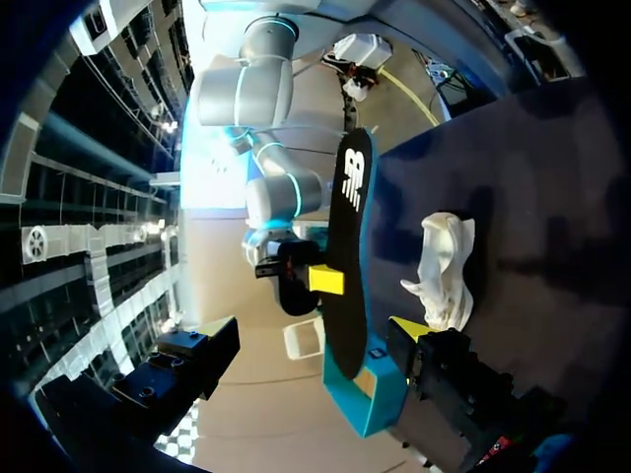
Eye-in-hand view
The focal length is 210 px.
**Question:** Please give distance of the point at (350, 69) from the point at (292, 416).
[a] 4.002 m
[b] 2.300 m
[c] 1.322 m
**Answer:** a

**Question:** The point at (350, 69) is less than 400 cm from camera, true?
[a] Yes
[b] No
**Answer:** a

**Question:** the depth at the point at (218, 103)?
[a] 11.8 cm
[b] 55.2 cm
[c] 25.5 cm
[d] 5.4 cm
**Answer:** c

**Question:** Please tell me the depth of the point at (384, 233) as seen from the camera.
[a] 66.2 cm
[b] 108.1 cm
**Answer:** a

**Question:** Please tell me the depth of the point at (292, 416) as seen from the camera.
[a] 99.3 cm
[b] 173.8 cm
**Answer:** b

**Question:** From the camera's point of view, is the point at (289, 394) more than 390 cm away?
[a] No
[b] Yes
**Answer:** a

